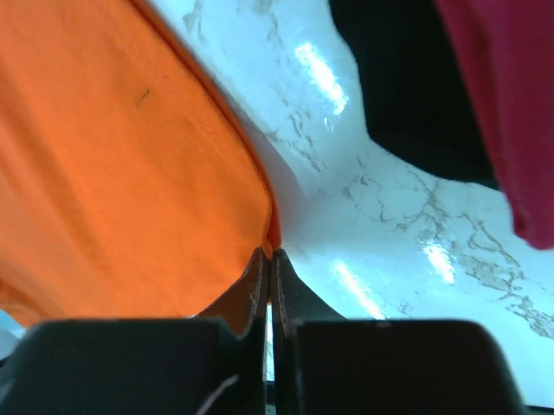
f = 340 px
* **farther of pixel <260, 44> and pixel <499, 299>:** Pixel <499, 299>.
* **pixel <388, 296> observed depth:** 15 centimetres.
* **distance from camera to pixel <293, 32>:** 10 centimetres.
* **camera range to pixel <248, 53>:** 11 centimetres.
